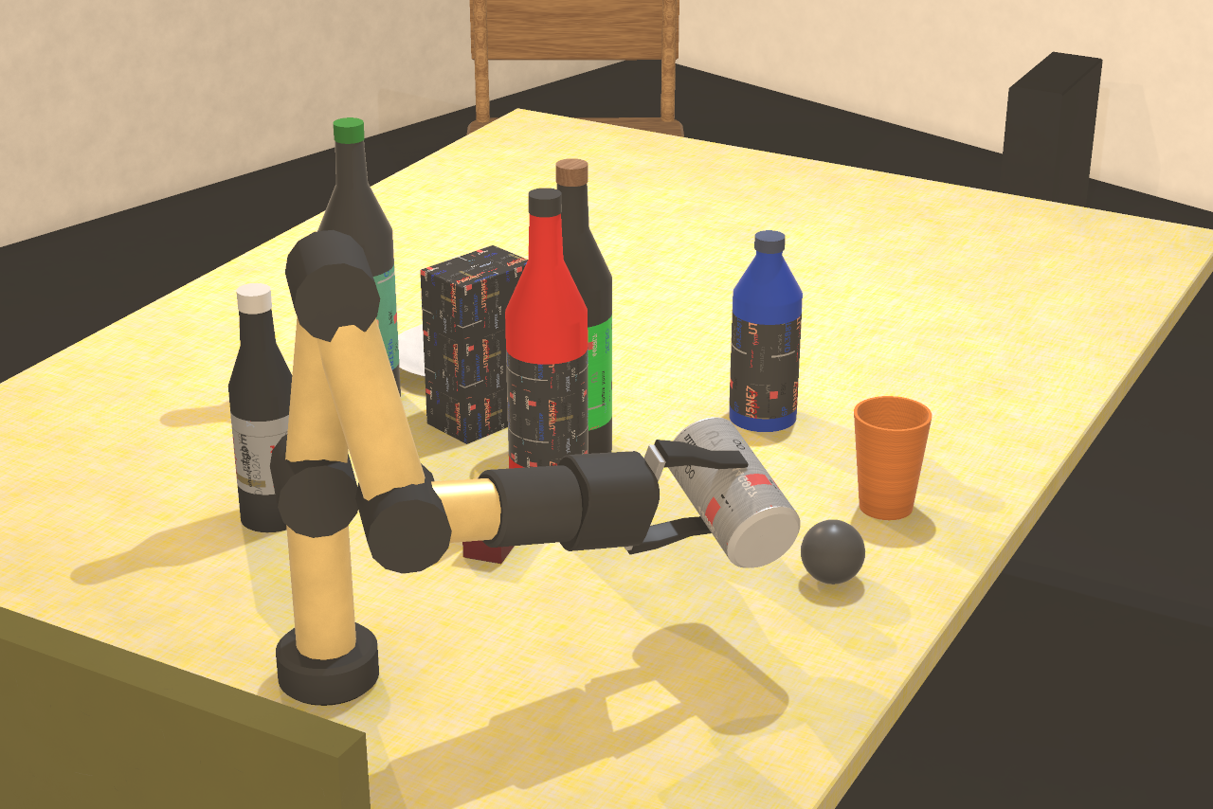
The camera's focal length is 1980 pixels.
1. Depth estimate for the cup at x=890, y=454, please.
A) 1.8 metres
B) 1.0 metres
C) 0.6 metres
A) 1.8 metres
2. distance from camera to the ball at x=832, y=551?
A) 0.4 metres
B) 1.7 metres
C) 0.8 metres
B) 1.7 metres
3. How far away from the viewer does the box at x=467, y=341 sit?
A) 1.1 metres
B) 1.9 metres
B) 1.9 metres
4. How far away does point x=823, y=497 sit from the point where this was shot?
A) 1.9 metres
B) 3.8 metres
A) 1.9 metres
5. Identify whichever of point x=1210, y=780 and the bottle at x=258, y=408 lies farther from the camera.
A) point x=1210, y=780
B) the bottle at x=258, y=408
A) point x=1210, y=780
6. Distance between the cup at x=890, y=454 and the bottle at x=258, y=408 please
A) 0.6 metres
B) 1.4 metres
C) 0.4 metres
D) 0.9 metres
A) 0.6 metres
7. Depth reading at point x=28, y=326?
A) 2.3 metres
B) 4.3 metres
B) 4.3 metres
